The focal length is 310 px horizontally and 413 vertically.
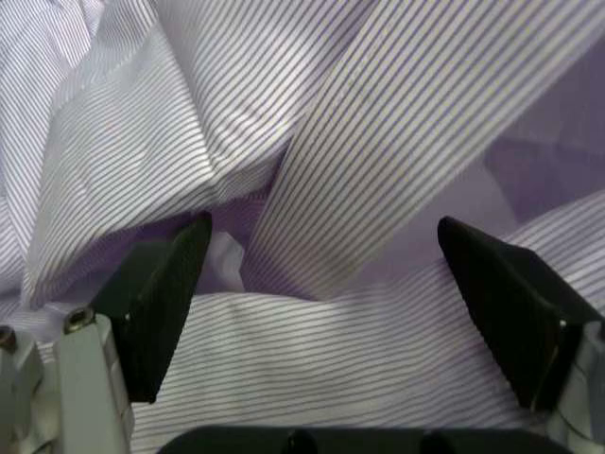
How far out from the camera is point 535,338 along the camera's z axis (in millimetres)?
83

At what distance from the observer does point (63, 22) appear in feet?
0.78
